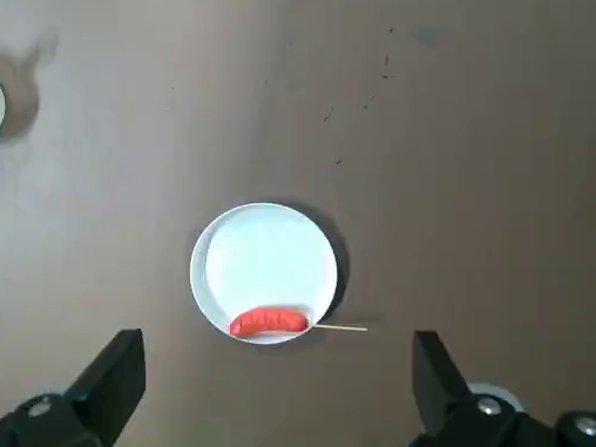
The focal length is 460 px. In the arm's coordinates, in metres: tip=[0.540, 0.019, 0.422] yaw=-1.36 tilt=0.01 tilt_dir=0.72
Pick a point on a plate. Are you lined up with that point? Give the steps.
Plate: at (262, 255)
Going straight down, the gripper lands at: (302, 183)
Offset right in the picture ≈ -0.051 m
Offset up in the picture ≈ -0.091 m
Picture right, in the arm's axes = (cos(yaw), sin(yaw)) = (cos(-1.36), sin(-1.36)) = (0.209, -0.978)
Picture up, in the arm's axes = (-sin(yaw), cos(yaw)) = (0.978, 0.209)
Move = offset right × picture right + offset up × picture up = -0.051 × (0.209, -0.978) + (-0.091) × (0.978, 0.209) = (-0.100, 0.031) m
Target = tip + move = (0.540, 0.019) + (-0.100, 0.031) = (0.440, 0.050) m
Distance to move = √((-0.100)² + 0.031²) = 0.105 m
Lined up (within 0.02 m)? 0.105 ≥ 0.02, so no
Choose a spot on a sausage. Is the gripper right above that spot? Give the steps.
Sausage: at (264, 319)
Going straight down, the gripper lands at: (302, 183)
Offset right in the picture ≈ -0.048 m
Offset up in the picture ≈ -0.169 m
Picture right, in the arm's axes = (cos(yaw), sin(yaw)) = (cos(-1.36), sin(-1.36)) = (0.209, -0.978)
Picture up, in the arm's axes = (-sin(yaw), cos(yaw)) = (0.978, 0.209)
Move = offset right × picture right + offset up × picture up = -0.048 × (0.209, -0.978) + (-0.169) × (0.978, 0.209) = (-0.175, 0.012) m
Target = tip + move = (0.540, 0.019) + (-0.175, 0.012) = (0.365, 0.031) m
Distance to move = √((-0.175)² + 0.012²) = 0.175 m
Lined up (within 0.02 m)? 0.175 ≥ 0.02, so no
